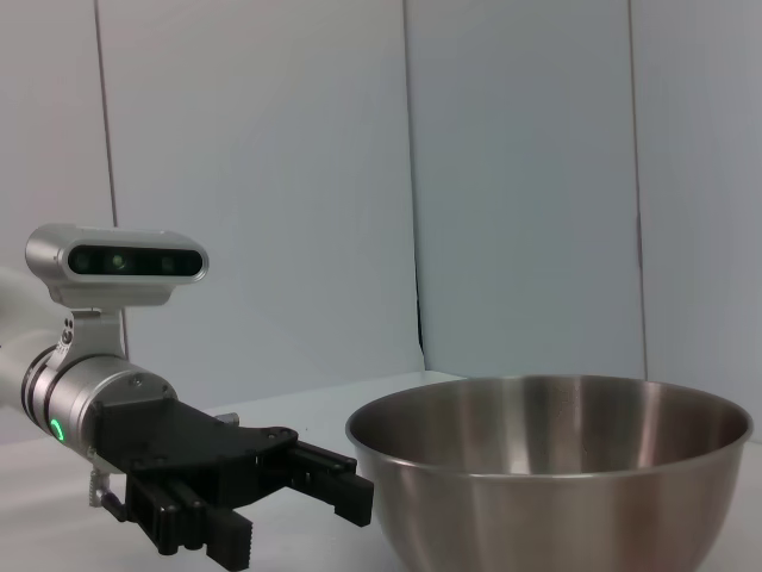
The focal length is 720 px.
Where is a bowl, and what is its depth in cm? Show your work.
Position in the image: (555, 487)
Edges: (364, 473), (737, 473)
Size in pixels = 737 - 364 = 373 px
Physical size ~ 18.3 cm
Depth = focal length * physical size / size in pixels = 720 * 18.3 / 373 = 35.3 cm
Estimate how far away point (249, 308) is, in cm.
94.2
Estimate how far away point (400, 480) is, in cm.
36.0
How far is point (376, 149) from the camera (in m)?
1.017
